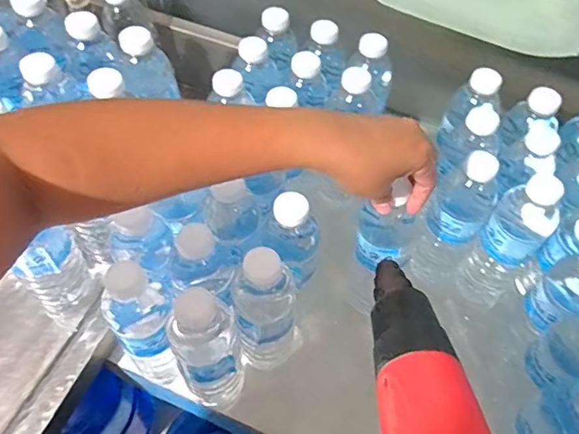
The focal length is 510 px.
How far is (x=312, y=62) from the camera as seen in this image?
0.57 m

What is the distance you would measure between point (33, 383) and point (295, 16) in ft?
1.71

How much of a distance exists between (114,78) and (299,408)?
0.40 meters

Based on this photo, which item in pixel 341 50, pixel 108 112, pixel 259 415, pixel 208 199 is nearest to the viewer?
pixel 108 112

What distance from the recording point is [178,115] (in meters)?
0.33

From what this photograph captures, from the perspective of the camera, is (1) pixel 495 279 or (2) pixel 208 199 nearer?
(2) pixel 208 199

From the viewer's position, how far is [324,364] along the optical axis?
60.5 centimetres

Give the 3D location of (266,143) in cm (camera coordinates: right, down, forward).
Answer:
(-1.6, -4.9, 34.4)

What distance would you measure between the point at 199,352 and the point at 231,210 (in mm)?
135

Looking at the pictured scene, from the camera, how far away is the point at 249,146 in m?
0.34

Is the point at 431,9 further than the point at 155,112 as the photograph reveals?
Yes

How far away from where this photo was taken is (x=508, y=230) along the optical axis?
530mm

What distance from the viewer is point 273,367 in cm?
58.3

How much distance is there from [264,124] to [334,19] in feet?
1.12

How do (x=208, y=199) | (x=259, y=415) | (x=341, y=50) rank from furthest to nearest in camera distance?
(x=341, y=50), (x=259, y=415), (x=208, y=199)

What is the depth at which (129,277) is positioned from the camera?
42.2 cm

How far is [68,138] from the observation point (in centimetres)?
30.4

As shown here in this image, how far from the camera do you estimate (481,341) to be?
1.984ft

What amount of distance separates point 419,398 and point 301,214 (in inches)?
7.30

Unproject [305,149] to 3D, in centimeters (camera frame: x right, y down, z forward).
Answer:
(1.1, -4.7, 35.8)

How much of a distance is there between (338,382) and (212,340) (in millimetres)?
195

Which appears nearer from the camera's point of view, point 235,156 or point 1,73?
point 235,156

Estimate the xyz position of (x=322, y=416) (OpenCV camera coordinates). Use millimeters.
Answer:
(37, 222, 570)
